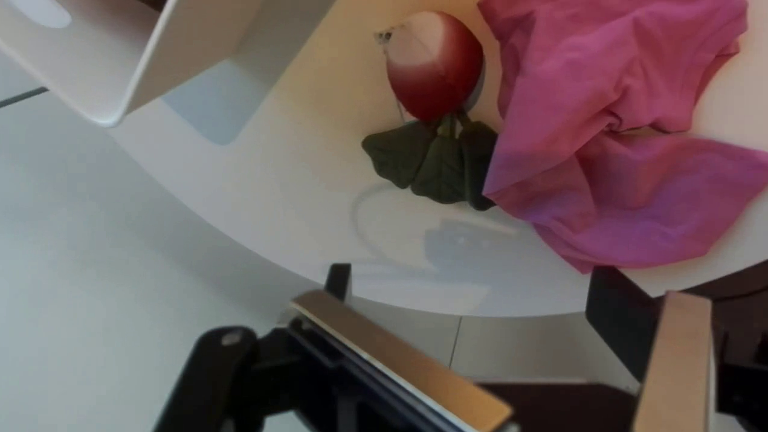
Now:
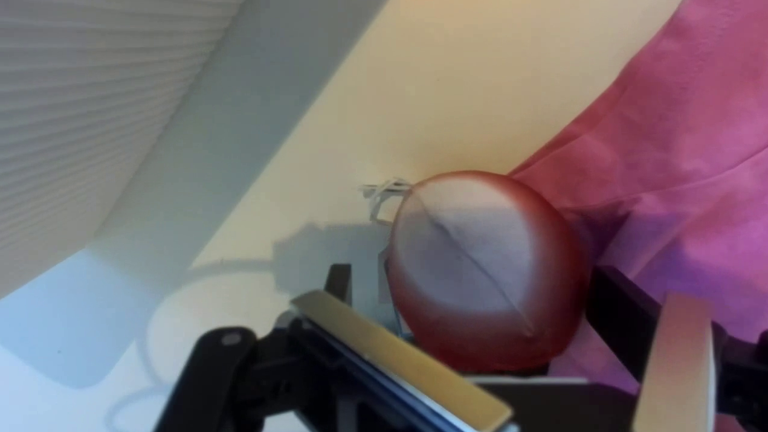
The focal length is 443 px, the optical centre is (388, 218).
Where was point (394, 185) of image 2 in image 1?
[399, 25]
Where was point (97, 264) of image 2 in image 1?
[239, 68]
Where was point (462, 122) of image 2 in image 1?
out of view
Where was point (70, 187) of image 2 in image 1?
[238, 16]
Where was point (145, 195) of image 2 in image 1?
[266, 27]
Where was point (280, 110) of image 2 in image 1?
out of view
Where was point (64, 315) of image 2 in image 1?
[219, 99]
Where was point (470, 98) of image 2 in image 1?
out of view
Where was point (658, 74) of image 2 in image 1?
out of view
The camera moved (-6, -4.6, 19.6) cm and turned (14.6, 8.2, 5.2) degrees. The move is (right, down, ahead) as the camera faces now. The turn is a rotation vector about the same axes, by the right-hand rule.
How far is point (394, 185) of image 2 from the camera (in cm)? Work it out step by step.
Same point in image 1: (399, 25)
Lens distortion: small
Without the rotation = (399, 25) rotated by (-14.6, -8.2, -5.2) degrees = (325, 150)
Disparity in x = 325 − 394 = -69 px
Pixels from centre = 325 − 388 = -63 px
Depth = (focal length × move right − pixels from centre × move ahead) ÷ disparity = (443 × (-6) − (-63) × 19.6) ÷ (-69) = (-2658 − (-1234.8)) ÷ (-69) = -1423.2 ÷ (-69) = 20.6 cm
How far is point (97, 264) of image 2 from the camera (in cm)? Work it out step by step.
Same point in image 1: (239, 68)
Lens distortion: small
Without the rotation = (239, 68) rotated by (-14.6, -8.2, -5.2) degrees = (165, 198)
Disparity in x = 165 − 97 = 68 px
Pixels from centre = 165 − 388 = -223 px
Depth = (focal length × move right − pixels from centre × move ahead) ÷ disparity = (443 × (-6) − (-223) × 19.6) ÷ 68 = (-2658 − (-4370.8)) ÷ 68 = 1712.8 ÷ 68 = 25.2 cm
